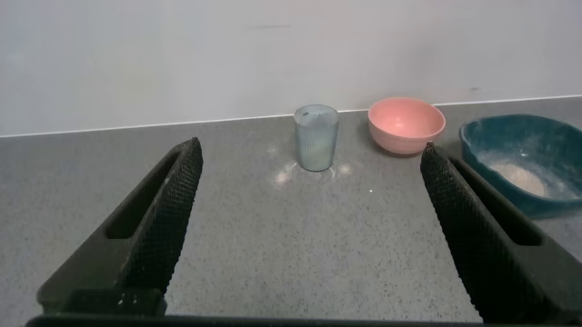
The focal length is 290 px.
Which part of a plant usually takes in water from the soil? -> The roots usually take in water from the soil.
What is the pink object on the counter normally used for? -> It is a bowl, normally used for holding food.
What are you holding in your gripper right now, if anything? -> I'm not holding anything; my gripper is empty.
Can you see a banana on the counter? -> No, there is no banana on the counter.
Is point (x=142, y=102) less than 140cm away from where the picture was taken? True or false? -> true
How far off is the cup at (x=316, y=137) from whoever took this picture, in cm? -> 50.5cm
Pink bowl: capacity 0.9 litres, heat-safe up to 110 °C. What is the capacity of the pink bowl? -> 0.9 litres
